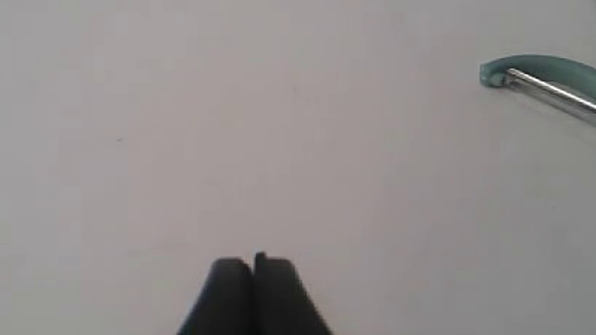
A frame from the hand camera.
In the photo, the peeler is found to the right of the gripper.
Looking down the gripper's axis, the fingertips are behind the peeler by 21.4 cm.
